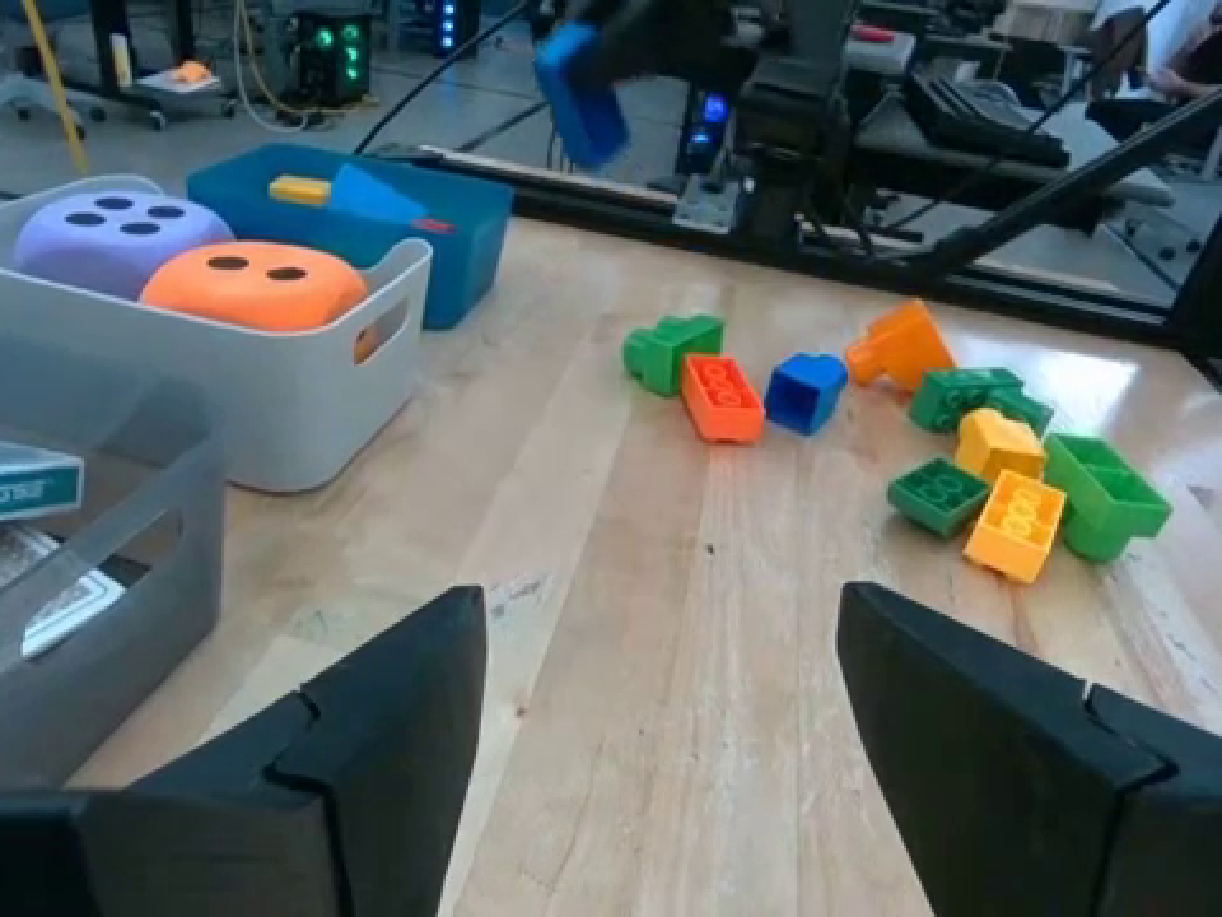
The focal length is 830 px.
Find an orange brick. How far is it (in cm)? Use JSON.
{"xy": [1014, 536], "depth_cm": 38.3}
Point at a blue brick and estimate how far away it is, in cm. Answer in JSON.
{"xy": [810, 378], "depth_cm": 47.6}
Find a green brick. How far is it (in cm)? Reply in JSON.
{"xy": [940, 495], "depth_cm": 41.0}
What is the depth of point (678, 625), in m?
0.34
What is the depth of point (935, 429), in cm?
50.6
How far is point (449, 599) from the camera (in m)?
0.10
